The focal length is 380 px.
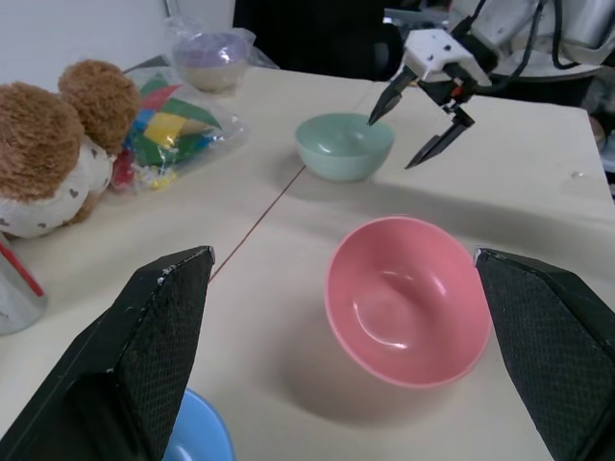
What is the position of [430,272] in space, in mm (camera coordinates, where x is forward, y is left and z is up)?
(312, -101, -33)

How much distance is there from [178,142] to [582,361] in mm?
481

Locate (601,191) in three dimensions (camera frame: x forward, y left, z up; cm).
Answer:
(45.2, -35.5, 5.0)

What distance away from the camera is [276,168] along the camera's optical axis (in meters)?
0.489

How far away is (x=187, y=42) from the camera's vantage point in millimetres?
627

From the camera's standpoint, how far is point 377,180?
46.9cm

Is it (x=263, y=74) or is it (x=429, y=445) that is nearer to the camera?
(x=429, y=445)

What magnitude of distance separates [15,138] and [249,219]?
8.39 inches

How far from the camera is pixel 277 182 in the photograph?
465mm

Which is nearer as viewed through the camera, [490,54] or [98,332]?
[98,332]

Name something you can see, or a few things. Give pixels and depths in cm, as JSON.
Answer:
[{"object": "green bowl", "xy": [345, 147], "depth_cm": 49.9}, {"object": "pink bowl", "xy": [408, 298], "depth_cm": 32.0}]

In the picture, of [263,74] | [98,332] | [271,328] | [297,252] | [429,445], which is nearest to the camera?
[98,332]

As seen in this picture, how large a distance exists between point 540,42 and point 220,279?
0.355 metres

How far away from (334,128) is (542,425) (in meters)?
0.461

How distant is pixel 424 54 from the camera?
12.95 inches

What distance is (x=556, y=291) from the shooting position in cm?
7.0

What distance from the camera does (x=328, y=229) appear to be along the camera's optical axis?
40.2 cm

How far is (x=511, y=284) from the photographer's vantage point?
0.271 feet
